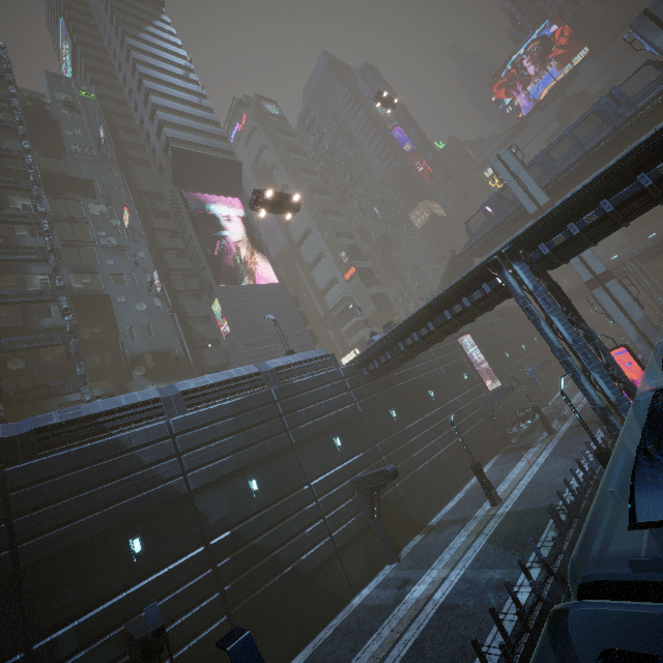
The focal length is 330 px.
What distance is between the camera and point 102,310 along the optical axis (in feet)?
107

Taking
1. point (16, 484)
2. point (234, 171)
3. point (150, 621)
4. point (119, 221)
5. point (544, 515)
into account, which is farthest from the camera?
point (234, 171)

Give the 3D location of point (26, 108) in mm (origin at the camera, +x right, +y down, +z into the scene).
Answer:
(-33246, -24328, 36125)

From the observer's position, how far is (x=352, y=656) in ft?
42.1

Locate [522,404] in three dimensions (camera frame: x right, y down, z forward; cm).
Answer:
(2164, 827, 3753)

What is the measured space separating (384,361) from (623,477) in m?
17.2

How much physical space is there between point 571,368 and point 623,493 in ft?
36.4

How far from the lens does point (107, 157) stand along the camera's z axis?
38938 millimetres

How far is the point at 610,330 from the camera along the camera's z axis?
259 ft

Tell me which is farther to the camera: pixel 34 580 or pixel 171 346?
pixel 171 346

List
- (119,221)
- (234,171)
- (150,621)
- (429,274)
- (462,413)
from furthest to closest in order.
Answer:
1. (429,274)
2. (234,171)
3. (119,221)
4. (462,413)
5. (150,621)

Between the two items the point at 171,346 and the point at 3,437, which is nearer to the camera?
the point at 3,437

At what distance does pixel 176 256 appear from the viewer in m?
39.5

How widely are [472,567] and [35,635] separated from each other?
16.6 m

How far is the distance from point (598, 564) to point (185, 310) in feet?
120

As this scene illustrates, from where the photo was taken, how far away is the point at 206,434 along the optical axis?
17172mm

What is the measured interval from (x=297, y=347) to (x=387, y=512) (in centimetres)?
2099

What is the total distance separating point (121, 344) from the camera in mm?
31031

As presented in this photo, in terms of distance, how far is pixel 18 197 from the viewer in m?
30.9

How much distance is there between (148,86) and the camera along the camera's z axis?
42.4 meters

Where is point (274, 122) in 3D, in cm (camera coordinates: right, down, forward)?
(-1305, -4738, 7525)

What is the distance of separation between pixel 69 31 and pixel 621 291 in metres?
80.3

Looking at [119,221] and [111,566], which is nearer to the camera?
[111,566]
